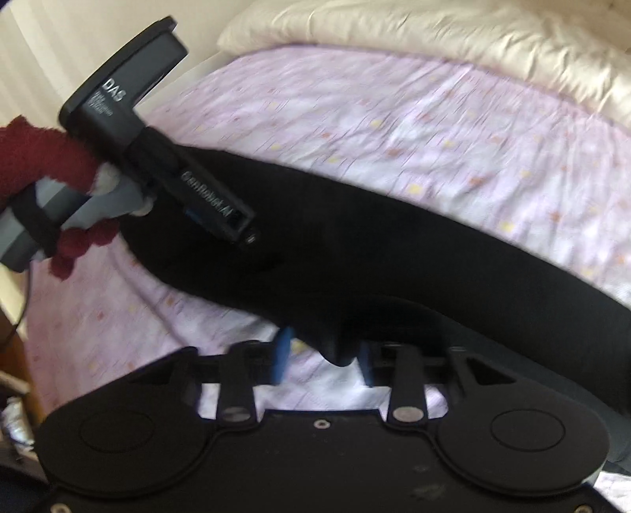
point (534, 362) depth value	15.2 cm.
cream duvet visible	Y.
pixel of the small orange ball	No small orange ball visible.
